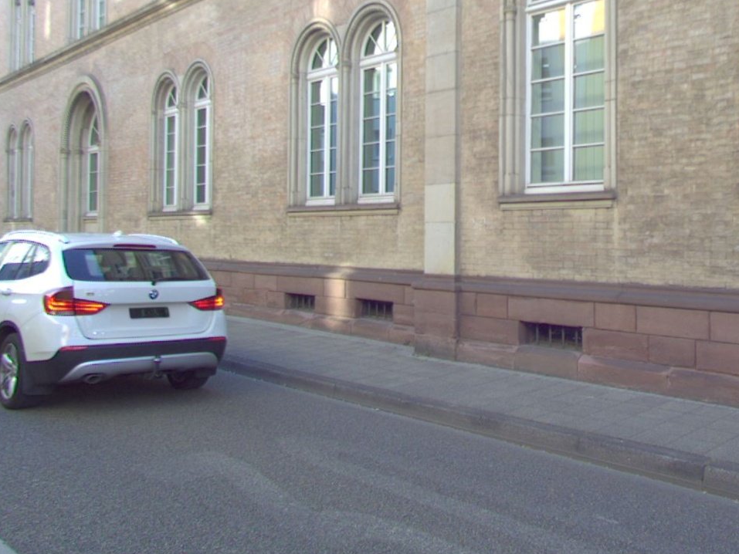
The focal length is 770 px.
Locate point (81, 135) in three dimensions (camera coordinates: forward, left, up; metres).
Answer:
(20.84, 7.18, 3.56)

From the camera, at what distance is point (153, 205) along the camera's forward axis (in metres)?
16.6

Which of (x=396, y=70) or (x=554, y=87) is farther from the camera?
(x=396, y=70)

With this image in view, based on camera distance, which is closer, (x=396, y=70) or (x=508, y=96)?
(x=508, y=96)

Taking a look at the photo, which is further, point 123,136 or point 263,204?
point 123,136

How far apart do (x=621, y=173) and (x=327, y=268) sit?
5480 mm

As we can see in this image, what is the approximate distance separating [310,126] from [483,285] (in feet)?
16.4

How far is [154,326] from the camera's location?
661 centimetres

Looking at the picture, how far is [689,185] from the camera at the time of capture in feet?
21.0

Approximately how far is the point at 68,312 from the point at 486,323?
404 centimetres

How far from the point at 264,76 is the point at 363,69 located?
2.38m

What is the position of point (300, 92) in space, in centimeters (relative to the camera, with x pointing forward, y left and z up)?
(1219, 104, 280)

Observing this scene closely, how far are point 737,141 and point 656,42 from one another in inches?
48.1

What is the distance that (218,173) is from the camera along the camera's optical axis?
14243 mm

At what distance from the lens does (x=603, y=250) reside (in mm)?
7191

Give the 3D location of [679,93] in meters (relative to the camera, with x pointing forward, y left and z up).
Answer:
(6.45, -2.76, 1.58)

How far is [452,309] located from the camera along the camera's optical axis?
8.71 metres

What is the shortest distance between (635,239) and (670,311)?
0.76 metres

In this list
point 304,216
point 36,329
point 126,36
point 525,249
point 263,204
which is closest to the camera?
point 36,329

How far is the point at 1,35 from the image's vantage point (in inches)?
1009

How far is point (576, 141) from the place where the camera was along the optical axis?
25.5 ft

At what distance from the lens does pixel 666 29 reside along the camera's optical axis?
21.4 feet

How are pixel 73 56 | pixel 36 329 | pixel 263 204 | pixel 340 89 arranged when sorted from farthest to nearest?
pixel 73 56
pixel 263 204
pixel 340 89
pixel 36 329
